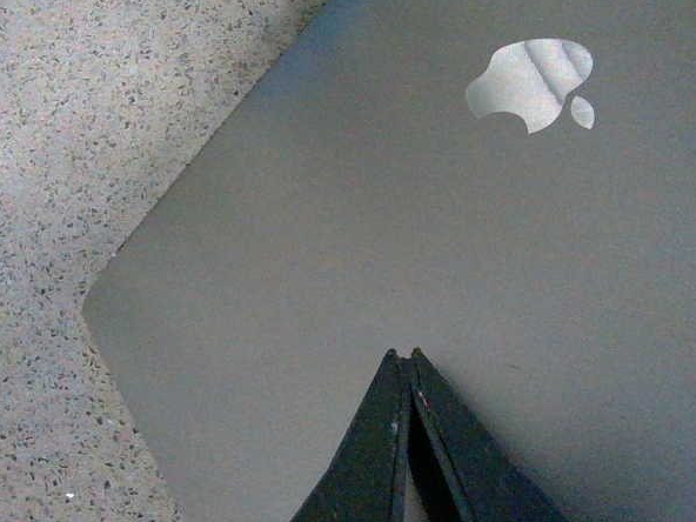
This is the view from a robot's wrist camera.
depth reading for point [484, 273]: 100 mm
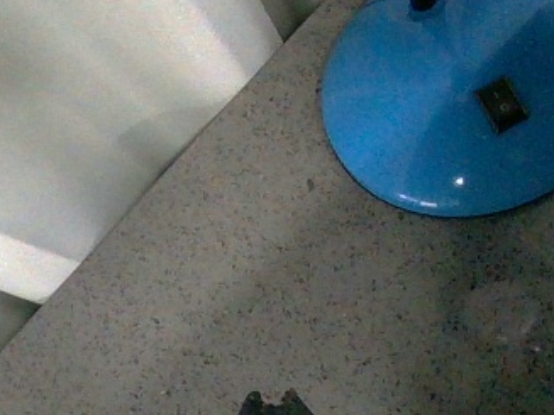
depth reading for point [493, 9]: 334 mm
